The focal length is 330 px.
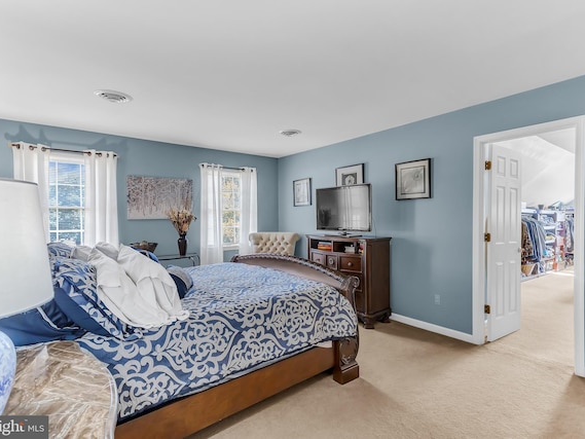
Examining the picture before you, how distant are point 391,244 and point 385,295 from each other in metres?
0.67

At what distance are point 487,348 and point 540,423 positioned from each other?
1.24 metres

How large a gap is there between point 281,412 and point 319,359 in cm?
47

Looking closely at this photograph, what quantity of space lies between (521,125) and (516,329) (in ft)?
7.63

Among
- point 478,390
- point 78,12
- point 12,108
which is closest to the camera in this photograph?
point 78,12

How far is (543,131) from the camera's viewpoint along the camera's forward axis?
9.35 feet

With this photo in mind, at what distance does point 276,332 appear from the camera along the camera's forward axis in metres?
2.20

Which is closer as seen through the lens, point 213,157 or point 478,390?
point 478,390

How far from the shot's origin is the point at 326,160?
5.25 metres

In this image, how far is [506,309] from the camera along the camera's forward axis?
3.57 m

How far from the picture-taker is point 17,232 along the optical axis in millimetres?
760

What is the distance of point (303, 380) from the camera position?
2.55 m

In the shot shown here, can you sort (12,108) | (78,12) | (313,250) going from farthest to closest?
1. (313,250)
2. (12,108)
3. (78,12)

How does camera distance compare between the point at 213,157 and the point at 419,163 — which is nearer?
the point at 419,163

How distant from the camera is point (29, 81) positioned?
2811mm

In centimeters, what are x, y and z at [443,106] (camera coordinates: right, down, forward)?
(160, -120, 338)

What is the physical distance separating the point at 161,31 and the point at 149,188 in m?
3.12

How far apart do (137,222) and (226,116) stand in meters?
2.16

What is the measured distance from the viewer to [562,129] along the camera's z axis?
2743mm

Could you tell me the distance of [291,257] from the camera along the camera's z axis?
3361 millimetres

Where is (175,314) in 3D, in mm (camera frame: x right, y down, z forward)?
(-670, 542, 1899)

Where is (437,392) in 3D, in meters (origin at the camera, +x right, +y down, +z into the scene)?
(1.10, 1.31, 2.43)

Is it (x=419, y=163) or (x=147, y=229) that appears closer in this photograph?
(x=419, y=163)
